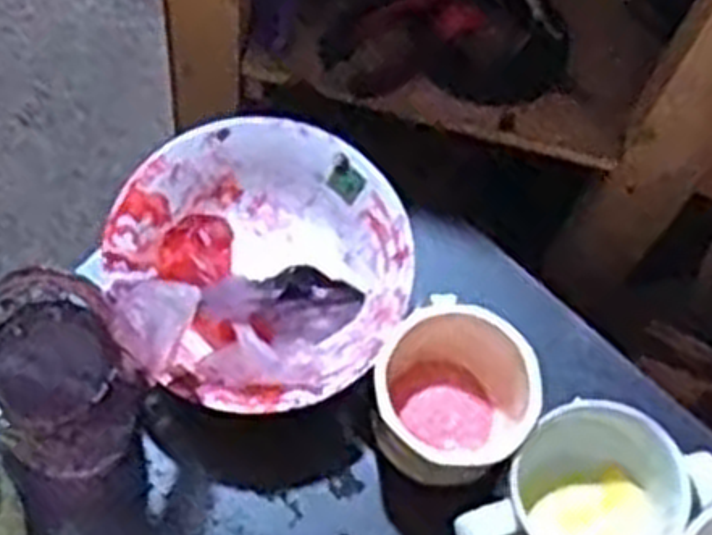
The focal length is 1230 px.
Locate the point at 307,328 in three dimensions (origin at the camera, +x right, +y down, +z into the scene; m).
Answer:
(-0.026, 0.032, 0.650)

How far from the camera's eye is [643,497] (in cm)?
63.9

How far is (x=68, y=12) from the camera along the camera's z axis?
1542mm

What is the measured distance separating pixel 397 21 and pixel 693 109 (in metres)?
0.188

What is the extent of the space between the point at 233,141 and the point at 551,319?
8.07 inches

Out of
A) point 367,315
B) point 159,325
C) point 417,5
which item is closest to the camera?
point 159,325

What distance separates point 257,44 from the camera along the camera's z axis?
0.776m

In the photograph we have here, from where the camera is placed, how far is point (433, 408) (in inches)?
25.05

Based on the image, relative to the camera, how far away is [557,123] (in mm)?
762

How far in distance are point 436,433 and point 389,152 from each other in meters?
0.385

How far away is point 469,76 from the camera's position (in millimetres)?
780

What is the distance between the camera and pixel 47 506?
62.9 cm

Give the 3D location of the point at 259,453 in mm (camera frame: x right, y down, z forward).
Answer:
(-51, 97, 643)

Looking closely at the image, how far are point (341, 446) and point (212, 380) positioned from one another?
81mm

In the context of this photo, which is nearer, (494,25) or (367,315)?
(367,315)

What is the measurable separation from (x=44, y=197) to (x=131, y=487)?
907mm

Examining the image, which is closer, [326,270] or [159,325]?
[159,325]

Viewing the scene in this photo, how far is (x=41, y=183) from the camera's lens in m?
1.476

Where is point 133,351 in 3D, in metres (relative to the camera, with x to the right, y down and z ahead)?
(-0.095, 0.036, 0.523)

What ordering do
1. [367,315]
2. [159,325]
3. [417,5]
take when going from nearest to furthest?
[159,325]
[367,315]
[417,5]

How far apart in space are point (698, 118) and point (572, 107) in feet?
0.275

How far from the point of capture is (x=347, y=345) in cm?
62.8

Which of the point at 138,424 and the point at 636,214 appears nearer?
the point at 138,424
